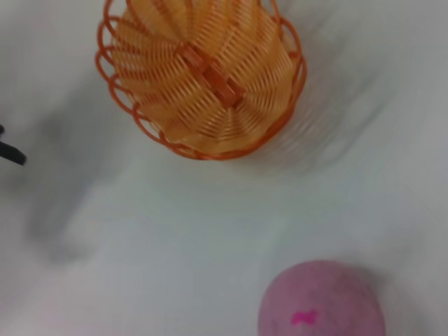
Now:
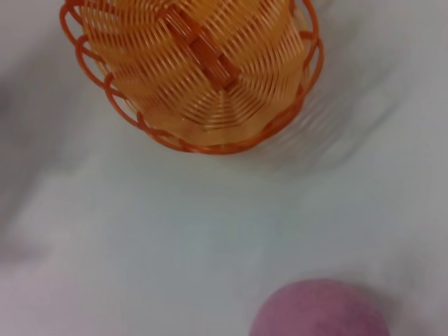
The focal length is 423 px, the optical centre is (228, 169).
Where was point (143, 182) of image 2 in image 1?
[169, 190]
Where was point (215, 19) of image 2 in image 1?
[223, 50]
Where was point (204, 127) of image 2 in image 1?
[217, 139]
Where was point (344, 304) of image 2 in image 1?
[334, 273]
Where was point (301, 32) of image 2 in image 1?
[289, 53]
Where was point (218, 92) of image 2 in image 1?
[227, 109]
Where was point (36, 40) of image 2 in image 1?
[79, 81]
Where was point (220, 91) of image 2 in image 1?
[229, 108]
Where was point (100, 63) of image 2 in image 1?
[129, 94]
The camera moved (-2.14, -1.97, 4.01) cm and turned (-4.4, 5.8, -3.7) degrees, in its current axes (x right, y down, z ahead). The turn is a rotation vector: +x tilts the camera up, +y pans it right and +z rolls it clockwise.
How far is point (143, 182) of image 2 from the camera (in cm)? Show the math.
In image 1: (169, 190)
Lens distortion: small
Without the rotation = (169, 190) rotated by (4.4, -5.8, 3.7) degrees = (124, 152)
Shift in y = 152 - 182 = -30 px
Pixels from centre = 152 - 169 = -17 px
Depth = (focal length × move down - pixels from centre × move ahead) / shift = (423 × (-1.97) - (-17) × 4.01) / (-30) = (-833.31 - (-68.17)) / (-30) = -765.14 / (-30) = 25.5 cm
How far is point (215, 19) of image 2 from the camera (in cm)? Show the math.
In image 1: (223, 50)
Lens distortion: small
Without the rotation = (223, 50) rotated by (4.4, -5.8, 3.7) degrees = (188, 12)
Shift in x = 188 - 215 = -27 px
Pixels from centre = 188 - 228 = -40 px
Depth = (focal length × move right - pixels from centre × move ahead) / shift = (423 × (-2.14) - (-40) × 4.01) / (-27) = (-905.22 - (-160.4)) / (-27) = -744.82 / (-27) = 27.6 cm
